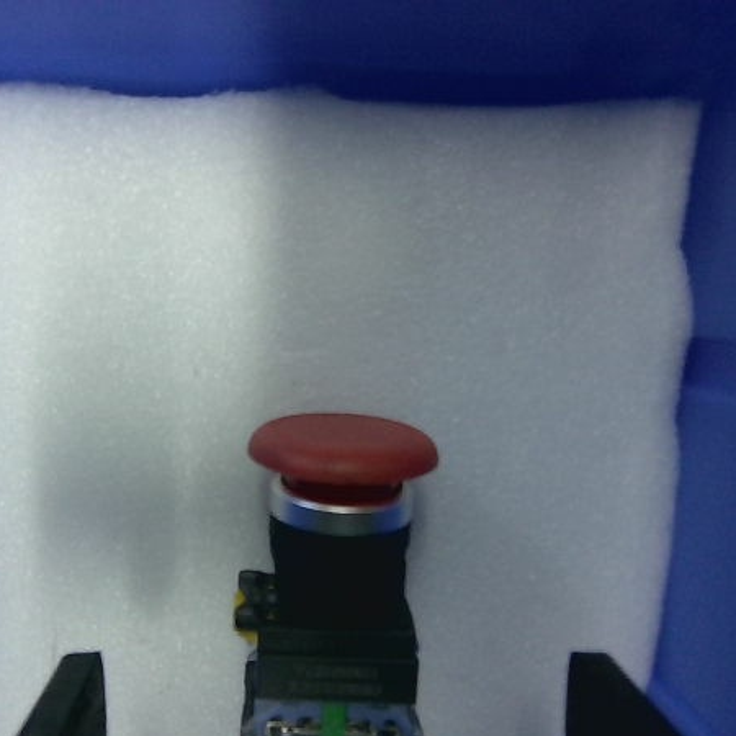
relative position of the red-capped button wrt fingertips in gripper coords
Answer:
left 0.002 m, then up 0.047 m, then back 0.012 m
